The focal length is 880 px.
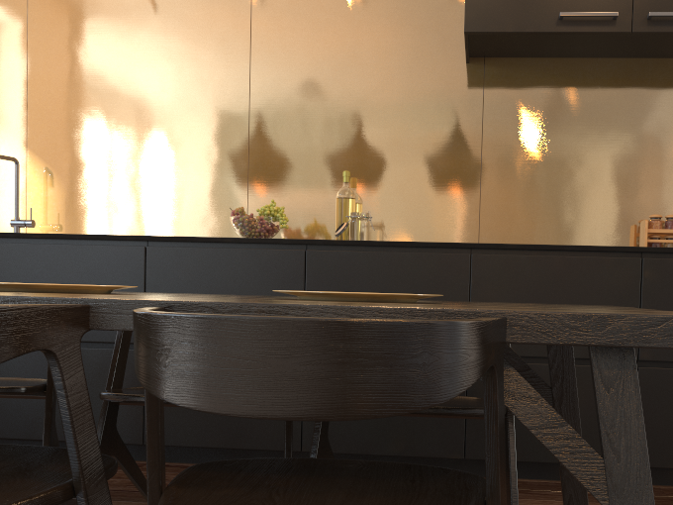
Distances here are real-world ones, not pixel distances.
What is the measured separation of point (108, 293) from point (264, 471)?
71cm

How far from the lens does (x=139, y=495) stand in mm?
2895

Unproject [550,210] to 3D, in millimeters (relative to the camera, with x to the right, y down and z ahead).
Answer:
(962, -190, 3910)

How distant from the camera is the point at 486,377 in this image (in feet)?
3.79

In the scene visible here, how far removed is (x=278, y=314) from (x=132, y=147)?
3.16 meters

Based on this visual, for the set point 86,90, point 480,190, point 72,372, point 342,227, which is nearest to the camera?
point 72,372

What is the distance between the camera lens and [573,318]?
3.91 feet

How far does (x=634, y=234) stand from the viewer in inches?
151

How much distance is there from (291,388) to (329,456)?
1.50 m

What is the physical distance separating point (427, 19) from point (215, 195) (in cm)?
126

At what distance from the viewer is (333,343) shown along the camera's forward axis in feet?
3.16

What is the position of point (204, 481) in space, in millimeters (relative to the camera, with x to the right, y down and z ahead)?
(-201, 349, 1323)

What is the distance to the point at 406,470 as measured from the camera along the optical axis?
1388mm

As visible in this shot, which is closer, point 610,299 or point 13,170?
point 610,299

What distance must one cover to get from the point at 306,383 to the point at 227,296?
1.01 metres

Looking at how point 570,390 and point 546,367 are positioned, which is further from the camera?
point 546,367

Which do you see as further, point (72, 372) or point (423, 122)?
point (423, 122)

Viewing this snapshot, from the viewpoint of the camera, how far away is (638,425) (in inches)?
48.3

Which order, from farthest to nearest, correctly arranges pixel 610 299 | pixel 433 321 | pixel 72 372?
pixel 610 299 > pixel 72 372 > pixel 433 321

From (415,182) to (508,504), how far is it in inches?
79.9

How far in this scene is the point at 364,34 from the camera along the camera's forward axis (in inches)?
161

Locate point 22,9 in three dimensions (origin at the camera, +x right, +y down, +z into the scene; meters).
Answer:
(-1.47, -1.13, 4.36)

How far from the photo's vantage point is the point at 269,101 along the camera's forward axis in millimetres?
4143
